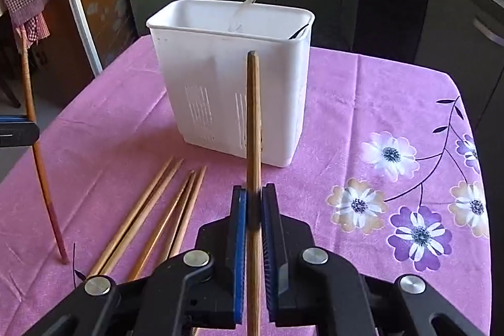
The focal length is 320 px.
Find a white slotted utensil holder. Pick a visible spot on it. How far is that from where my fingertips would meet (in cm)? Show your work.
Where the fingertips would meet: pixel (250, 208), depth ~ 12.9 cm
White slotted utensil holder: pixel (233, 84), depth ~ 27.4 cm
Forward = object depth - fingertip depth = 27.4 - 12.9 = 14.5 cm
Right of the fingertips ~ -1.4 cm
Down from the fingertips ~ -6.9 cm
Straight-line distance = sqrt(forward**2 + right**2 + down**2) = sqrt(14.5**2 + (-1.4)**2 + (-6.9)**2) = 16.1 cm
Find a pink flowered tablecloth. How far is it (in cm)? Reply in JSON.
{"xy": [358, 102], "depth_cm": 41.2}
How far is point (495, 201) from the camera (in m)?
0.602
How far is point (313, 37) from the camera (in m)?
1.929
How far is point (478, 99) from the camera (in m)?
0.674
